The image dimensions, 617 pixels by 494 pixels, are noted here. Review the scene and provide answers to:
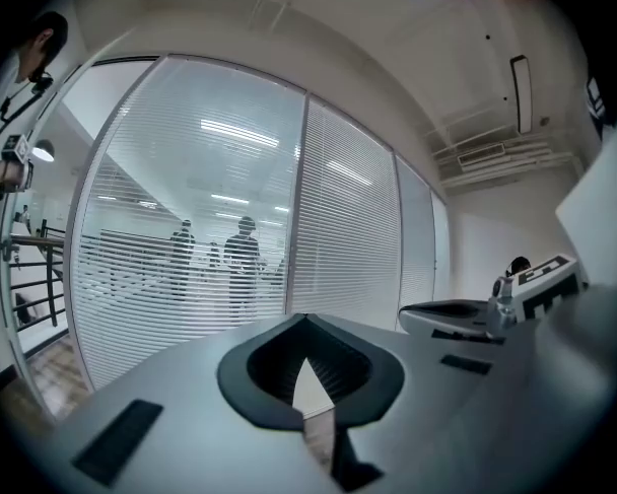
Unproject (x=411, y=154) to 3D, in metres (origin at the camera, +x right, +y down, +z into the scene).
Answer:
(1.166, -1.032, 1.381)

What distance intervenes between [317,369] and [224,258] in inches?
21.75

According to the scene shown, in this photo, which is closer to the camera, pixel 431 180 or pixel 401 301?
pixel 401 301

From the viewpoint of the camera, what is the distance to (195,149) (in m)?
0.468

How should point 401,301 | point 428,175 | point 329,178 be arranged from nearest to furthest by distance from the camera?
point 329,178, point 401,301, point 428,175

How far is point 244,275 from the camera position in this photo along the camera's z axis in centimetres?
57.0

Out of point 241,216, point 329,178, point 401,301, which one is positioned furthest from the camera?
point 401,301

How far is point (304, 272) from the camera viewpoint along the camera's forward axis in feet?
2.290

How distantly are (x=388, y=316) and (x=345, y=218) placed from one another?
31.58 inches

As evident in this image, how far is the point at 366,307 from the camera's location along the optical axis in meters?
0.896

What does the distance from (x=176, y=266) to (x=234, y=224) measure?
10.70 inches

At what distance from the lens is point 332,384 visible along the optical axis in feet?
0.260

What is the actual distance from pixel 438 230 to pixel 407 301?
109.9 cm

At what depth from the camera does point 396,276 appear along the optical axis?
1.069 m

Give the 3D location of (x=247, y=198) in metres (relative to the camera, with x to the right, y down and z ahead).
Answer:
(-0.252, -0.200, 0.584)

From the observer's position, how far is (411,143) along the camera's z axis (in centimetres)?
143.9

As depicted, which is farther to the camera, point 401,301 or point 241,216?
point 401,301

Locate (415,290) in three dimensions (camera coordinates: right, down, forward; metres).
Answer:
(0.990, 0.407, 1.235)

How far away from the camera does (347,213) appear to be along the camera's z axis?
0.845 metres

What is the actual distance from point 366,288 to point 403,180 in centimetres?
105.8

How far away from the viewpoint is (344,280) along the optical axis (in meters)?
0.812

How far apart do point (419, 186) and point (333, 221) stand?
1.341 metres
